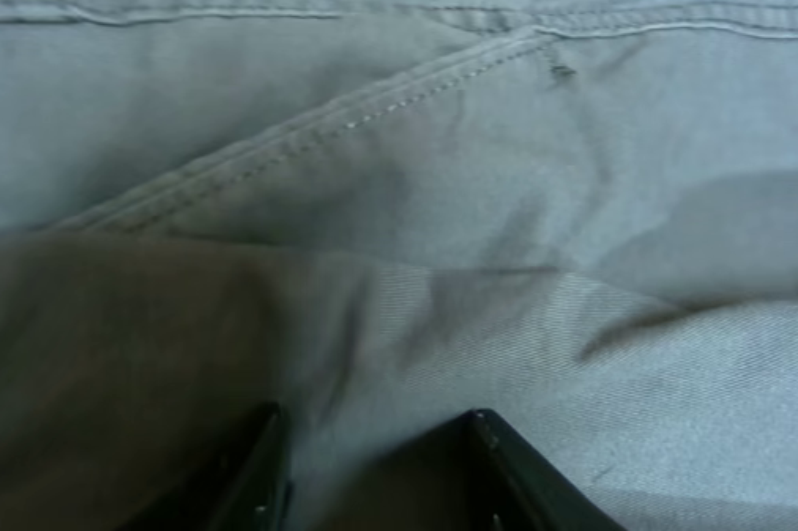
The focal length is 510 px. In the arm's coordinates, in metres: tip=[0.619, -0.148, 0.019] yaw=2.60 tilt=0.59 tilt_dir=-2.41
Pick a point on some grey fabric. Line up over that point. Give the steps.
Grey fabric: at (420, 194)
Going straight down, the gripper lands at: (376, 429)
Offset right in the image: about 0.011 m
Offset up in the image: about 0.046 m
Image right, in the arm's axes = (cos(yaw), sin(yaw)) = (cos(2.60), sin(2.60)) = (-0.857, 0.516)
Image up, in the arm's axes = (-sin(yaw), cos(yaw)) = (-0.516, -0.857)
Move = offset right * image right + offset up * image up = 0.011 * (-0.857, 0.516) + 0.046 * (-0.516, -0.857) = (-0.033, -0.034) m
Target = tip + move = (0.619, -0.148) + (-0.033, -0.034) = (0.586, -0.182) m
Distance to move = sqrt((-0.033)^2 + (-0.034)^2) = 0.047 m
Lined up before moving (within 0.02 m)? 0.047 >= 0.02, so no
